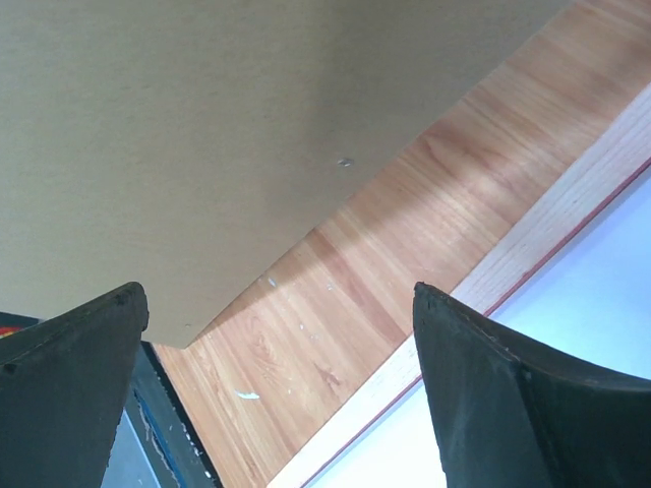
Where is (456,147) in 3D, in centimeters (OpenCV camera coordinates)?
(5.8, -4.3, 20.1)

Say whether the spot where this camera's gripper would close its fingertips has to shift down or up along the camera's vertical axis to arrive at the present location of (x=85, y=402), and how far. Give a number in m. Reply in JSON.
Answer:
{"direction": "down", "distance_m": 0.022}

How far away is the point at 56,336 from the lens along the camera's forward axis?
0.092m

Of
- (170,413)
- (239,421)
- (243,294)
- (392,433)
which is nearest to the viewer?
(392,433)

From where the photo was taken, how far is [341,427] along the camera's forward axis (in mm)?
251

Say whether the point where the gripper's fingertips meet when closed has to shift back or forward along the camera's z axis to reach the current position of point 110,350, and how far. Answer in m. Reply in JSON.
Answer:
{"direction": "back", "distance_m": 0.032}

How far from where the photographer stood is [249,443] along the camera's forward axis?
1.163 ft

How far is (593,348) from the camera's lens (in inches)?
6.85

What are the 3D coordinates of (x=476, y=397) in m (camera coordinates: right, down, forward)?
(0.033, 0.033, 0.097)

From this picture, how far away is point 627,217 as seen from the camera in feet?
0.522

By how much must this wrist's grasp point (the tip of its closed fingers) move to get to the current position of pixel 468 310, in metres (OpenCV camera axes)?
(0.054, 0.000, -0.033)

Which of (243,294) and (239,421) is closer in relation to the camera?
(243,294)

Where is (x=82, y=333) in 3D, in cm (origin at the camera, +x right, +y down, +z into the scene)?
(-5.9, 2.2, 10.2)

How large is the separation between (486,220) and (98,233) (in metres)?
0.193

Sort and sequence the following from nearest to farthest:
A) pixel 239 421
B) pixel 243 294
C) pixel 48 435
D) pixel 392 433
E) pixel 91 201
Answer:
pixel 48 435 < pixel 91 201 < pixel 392 433 < pixel 243 294 < pixel 239 421

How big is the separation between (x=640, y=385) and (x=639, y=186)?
0.114 meters

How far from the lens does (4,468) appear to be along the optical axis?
7.4 centimetres

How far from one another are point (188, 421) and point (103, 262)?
240 millimetres

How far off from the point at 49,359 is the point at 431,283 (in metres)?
0.171

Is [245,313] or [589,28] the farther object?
[245,313]

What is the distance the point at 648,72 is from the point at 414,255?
0.373 feet

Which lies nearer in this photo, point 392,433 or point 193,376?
point 392,433

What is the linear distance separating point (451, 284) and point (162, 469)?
43.4 centimetres

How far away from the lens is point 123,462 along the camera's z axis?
569 mm

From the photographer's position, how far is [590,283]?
0.170 meters

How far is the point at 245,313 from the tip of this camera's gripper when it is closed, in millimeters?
193

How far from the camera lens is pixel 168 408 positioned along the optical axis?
45.5 cm
